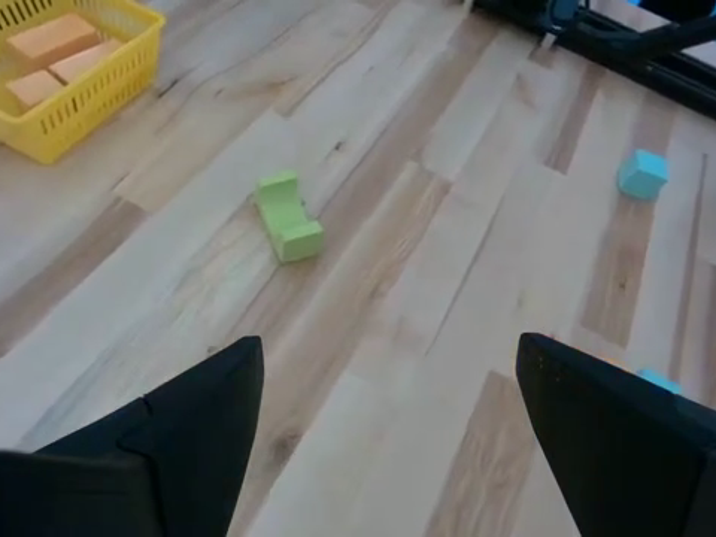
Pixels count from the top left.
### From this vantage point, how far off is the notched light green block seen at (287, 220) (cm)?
The notched light green block seen at (287, 220) sits about 35.3 cm away.

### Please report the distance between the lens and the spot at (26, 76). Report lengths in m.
The spot at (26, 76) sits about 0.350 m away.

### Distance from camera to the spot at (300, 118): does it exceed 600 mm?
nope

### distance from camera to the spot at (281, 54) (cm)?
47.5 cm from the camera.

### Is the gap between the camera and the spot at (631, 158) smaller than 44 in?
yep

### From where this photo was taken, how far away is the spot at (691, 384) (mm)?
367 mm from the camera.

